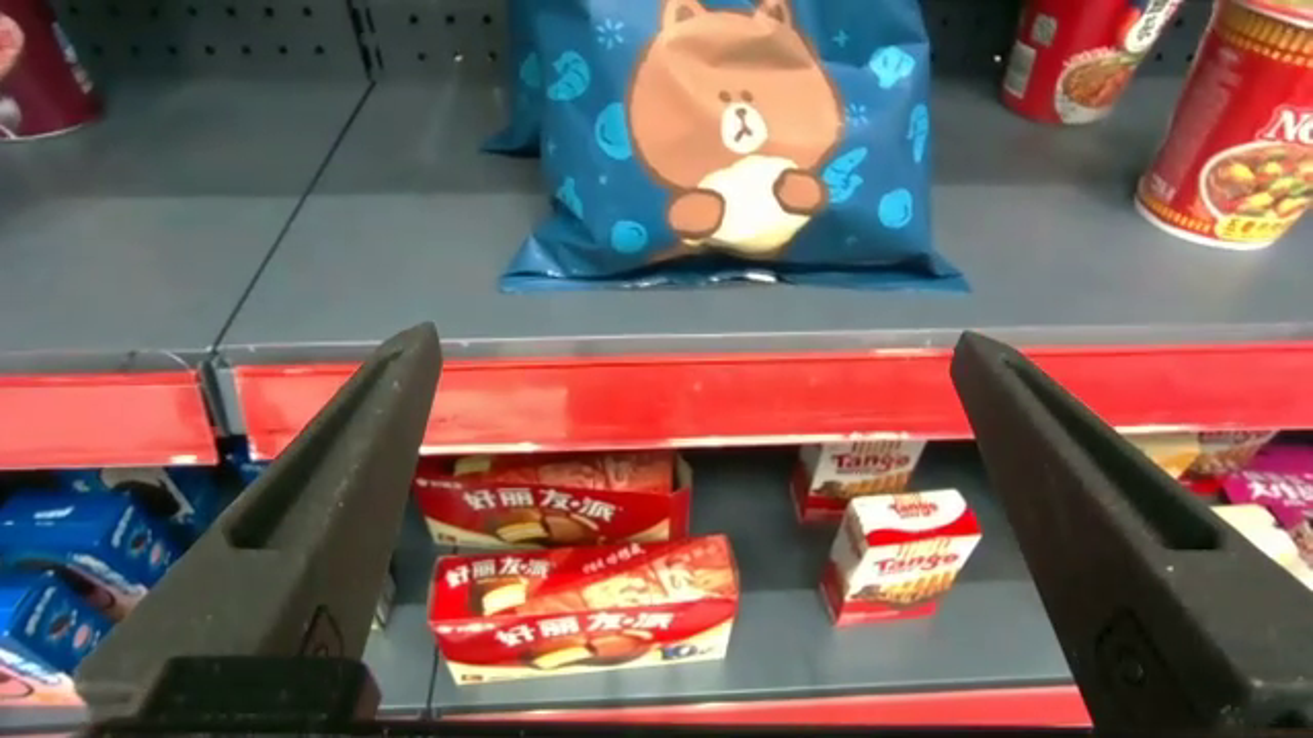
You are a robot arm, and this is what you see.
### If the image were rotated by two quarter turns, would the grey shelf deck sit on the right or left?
Right

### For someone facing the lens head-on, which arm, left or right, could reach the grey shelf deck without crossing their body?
Right

